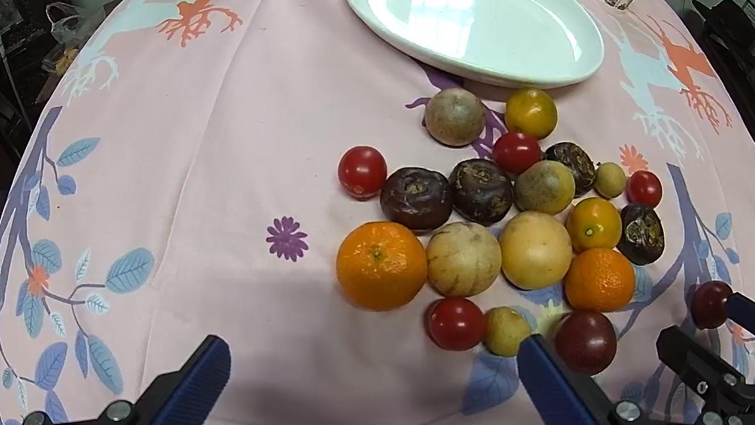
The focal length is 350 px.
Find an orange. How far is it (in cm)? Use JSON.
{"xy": [380, 261], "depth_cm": 16.4}
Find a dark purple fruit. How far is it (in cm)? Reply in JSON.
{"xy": [416, 200], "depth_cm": 19.4}
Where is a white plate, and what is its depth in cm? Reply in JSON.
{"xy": [473, 14], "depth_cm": 28.6}
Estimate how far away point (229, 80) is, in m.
0.24
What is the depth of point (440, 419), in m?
0.17
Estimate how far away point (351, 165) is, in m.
0.20
